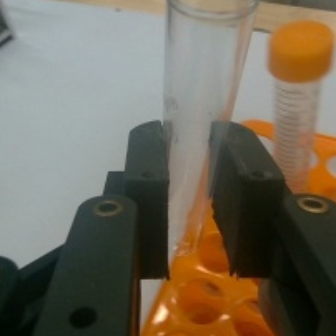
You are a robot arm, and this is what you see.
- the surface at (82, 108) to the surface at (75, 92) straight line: 24 mm.
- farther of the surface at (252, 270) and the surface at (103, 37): The surface at (103, 37).
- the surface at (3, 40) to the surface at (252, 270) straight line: 376 mm.
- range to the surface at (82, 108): 298 mm.
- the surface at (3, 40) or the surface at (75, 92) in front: The surface at (75, 92).
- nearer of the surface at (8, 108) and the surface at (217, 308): The surface at (217, 308).
